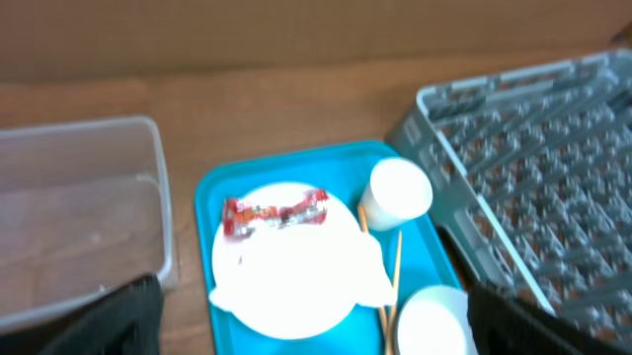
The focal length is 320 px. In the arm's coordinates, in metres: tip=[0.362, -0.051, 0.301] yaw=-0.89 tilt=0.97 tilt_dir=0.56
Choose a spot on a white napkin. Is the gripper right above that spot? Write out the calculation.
White napkin: at (310, 265)
Where the gripper would land: (268, 336)
Error right in the picture ≈ 0.044 m
Error up in the picture ≈ 0.076 m
Picture right, in the arm's axes = (cos(yaw), sin(yaw)) = (cos(-0.89), sin(-0.89)) = (0.629, -0.777)
Picture up, in the arm's axes = (-sin(yaw), cos(yaw)) = (0.777, 0.629)
Move = error right × picture right + error up × picture up = 0.044 × (0.629, -0.777) + 0.076 × (0.777, 0.629) = (0.087, 0.014) m
New position = tip + move = (0.362, -0.051) + (0.087, 0.014) = (0.449, -0.037) m
Distance to move = √(0.087² + 0.014²) = 0.088 m
Lined up (within 0.02 m)? 0.088 ≥ 0.02, so no
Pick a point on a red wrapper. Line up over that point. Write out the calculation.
Red wrapper: at (247, 217)
Where the gripper would land: (268, 336)
Error right in the picture ≈ -0.035 m
Error up in the picture ≈ 0.122 m
Picture right, in the arm's axes = (cos(yaw), sin(yaw)) = (cos(-0.89), sin(-0.89)) = (0.629, -0.777)
Picture up, in the arm's axes = (-sin(yaw), cos(yaw)) = (0.777, 0.629)
Move = error right × picture right + error up × picture up = -0.035 × (0.629, -0.777) + 0.122 × (0.777, 0.629) = (0.073, 0.104) m
New position = tip + move = (0.362, -0.051) + (0.073, 0.104) = (0.435, 0.053) m
Distance to move = √(0.073² + 0.104²) = 0.127 m
Lined up before moving (within 0.02 m)? 0.127 ≥ 0.02, so no
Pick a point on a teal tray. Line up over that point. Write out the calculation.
Teal tray: at (332, 168)
Where the gripper would land: (268, 336)
Error right in the picture ≈ 0.077 m
Error up in the picture ≈ 0.227 m
Picture right, in the arm's axes = (cos(yaw), sin(yaw)) = (cos(-0.89), sin(-0.89)) = (0.629, -0.777)
Picture up, in the arm's axes = (-sin(yaw), cos(yaw)) = (0.777, 0.629)
Move = error right × picture right + error up × picture up = 0.077 × (0.629, -0.777) + 0.227 × (0.777, 0.629) = (0.225, 0.083) m
New position = tip + move = (0.362, -0.051) + (0.225, 0.083) = (0.587, 0.032) m
Distance to move = √(0.225² + 0.083²) = 0.240 m
Lined up before moving (within 0.02 m)? 0.240 ≥ 0.02, so no
